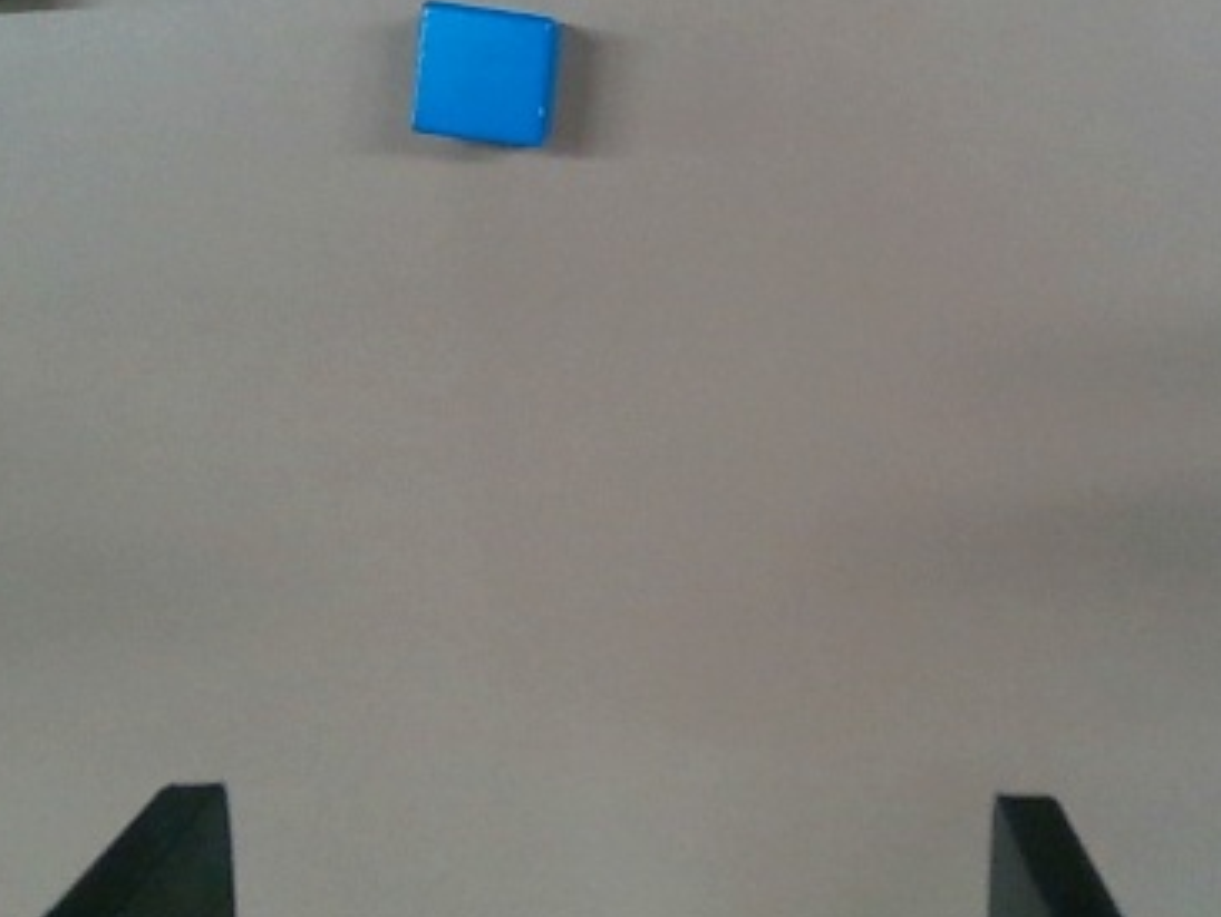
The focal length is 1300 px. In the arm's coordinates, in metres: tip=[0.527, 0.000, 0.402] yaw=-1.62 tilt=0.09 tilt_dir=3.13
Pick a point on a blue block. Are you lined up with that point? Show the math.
Blue block: at (490, 61)
Going straight down, the gripper lands at: (673, 309)
Error right in the image ≈ -0.068 m
Error up in the image ≈ 0.102 m
Image right, in the arm's axes = (cos(yaw), sin(yaw)) = (cos(-1.62), sin(-1.62)) = (-0.049, -0.999)
Image up, in the arm's axes = (-sin(yaw), cos(yaw)) = (0.999, -0.049)
Move = error right × image right + error up × image up = -0.068 × (-0.049, -0.999) + 0.102 × (0.999, -0.049) = (0.105, 0.063) m
Goal = tip + move = (0.527, 0.000) + (0.105, 0.063) = (0.632, 0.063) m
Distance to move = √(0.105² + 0.063²) = 0.122 m
Lined up (within 0.02 m)? 0.122 ≥ 0.02, so no
